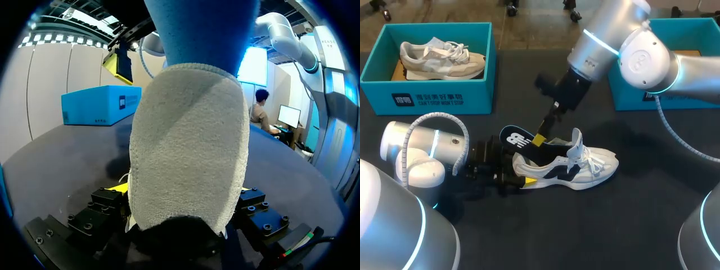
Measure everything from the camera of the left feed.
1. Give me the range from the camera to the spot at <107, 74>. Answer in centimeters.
The depth is 184.6 centimeters.
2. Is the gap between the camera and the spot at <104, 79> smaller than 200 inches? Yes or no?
Yes.
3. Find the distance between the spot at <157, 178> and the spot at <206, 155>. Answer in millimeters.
24 millimeters
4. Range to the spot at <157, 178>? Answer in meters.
Depth: 0.052 meters.
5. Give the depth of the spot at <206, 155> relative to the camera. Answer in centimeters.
The camera is 5.0 centimeters from the spot at <206, 155>.
